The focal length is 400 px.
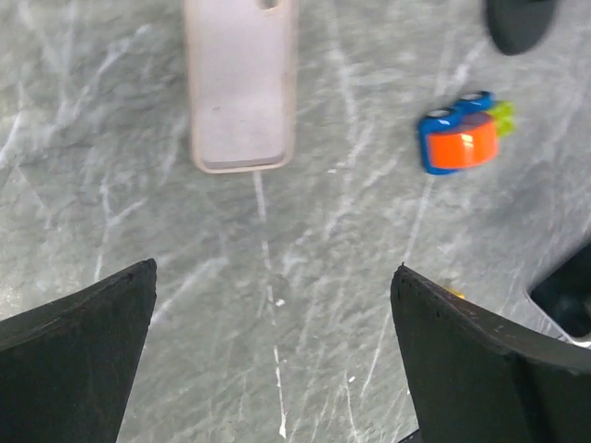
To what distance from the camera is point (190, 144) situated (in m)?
0.272

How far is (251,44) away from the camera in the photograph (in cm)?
27.7

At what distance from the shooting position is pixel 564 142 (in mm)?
528

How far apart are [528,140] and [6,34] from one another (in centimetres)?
51.4

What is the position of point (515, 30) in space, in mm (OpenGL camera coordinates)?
(219, 191, -400)

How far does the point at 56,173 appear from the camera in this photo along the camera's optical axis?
23.6 centimetres

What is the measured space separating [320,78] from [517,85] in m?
0.265

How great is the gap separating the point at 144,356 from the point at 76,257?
0.092m

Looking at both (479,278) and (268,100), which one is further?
(479,278)

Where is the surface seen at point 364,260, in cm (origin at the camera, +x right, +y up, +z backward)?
(6.6, -3.8, -38.9)

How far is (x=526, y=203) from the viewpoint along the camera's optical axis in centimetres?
51.6

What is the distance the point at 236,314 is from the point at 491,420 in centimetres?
26.9

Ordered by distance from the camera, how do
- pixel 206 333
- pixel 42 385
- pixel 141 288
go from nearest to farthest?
1. pixel 42 385
2. pixel 141 288
3. pixel 206 333

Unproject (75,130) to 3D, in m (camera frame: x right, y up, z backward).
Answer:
(-0.131, 0.055, -0.236)

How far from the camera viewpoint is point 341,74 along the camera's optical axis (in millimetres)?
323

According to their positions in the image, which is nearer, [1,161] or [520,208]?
[1,161]

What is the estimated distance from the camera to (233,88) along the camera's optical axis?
0.911 ft

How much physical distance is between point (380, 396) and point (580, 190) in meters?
0.422

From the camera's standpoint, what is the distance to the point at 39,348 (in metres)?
0.079

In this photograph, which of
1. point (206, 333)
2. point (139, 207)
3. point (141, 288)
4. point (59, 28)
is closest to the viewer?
point (141, 288)

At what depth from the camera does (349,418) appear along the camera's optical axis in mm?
439

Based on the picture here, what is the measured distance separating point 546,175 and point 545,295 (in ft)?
0.739

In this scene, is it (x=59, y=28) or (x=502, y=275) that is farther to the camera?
(x=502, y=275)
